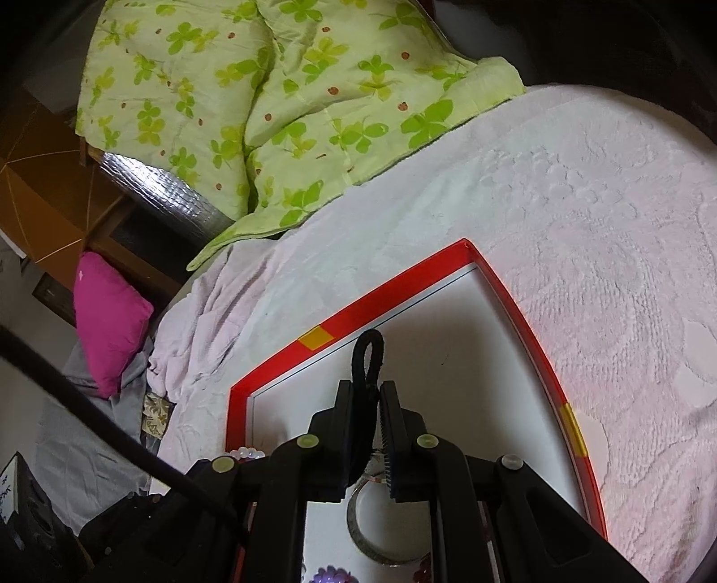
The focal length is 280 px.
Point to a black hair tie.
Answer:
(368, 354)

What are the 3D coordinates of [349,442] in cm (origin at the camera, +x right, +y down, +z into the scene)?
(-0.5, 4.3, 8.7)

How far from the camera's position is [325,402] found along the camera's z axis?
0.21m

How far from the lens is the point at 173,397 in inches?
20.31

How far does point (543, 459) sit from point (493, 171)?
0.825 feet

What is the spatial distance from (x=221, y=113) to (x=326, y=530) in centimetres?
74.1

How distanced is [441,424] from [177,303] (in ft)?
2.24

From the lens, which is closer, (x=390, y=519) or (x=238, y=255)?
(x=390, y=519)

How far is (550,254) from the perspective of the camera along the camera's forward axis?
153mm

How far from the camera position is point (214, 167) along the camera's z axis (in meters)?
0.54

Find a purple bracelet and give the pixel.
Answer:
[329, 575]

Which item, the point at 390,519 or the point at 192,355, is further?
the point at 192,355

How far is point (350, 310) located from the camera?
0.20 metres

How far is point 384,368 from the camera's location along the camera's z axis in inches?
7.40

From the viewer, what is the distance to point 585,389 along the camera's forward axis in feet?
0.35

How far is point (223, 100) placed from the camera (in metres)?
0.42

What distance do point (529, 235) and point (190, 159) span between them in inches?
30.58

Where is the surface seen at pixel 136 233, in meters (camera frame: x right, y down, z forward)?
(-0.758, -0.276, 0.657)

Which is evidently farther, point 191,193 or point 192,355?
point 191,193
